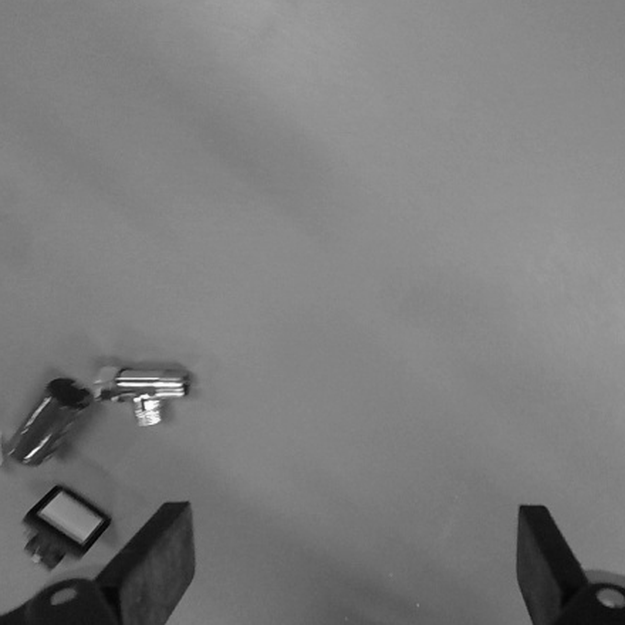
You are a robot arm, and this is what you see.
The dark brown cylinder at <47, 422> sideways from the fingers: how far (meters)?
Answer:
Left: 0.224 meters
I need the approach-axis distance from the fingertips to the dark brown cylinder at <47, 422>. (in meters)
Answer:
0.208 meters
